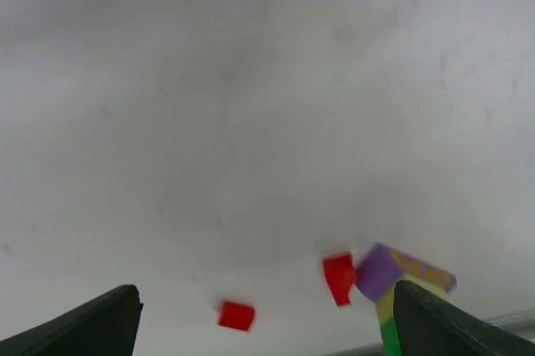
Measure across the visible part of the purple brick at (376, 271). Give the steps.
Physical size ~ 3.1 cm
Endpoints: (359, 290), (391, 256)
Size in pixels = sqrt((391 - 359)**2 + (290 - 256)**2) = 47 px
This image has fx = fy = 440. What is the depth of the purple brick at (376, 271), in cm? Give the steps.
Distance from the camera = focal length * physical size / size in pixels = 440 * 3.1 / 47 = 29.0 cm
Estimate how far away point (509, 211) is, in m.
0.26
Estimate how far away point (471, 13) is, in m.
0.19
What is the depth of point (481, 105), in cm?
22.0
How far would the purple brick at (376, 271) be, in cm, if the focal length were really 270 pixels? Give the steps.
Distance from the camera = focal length * physical size / size in pixels = 270 * 3.1 / 47 = 17.8 cm
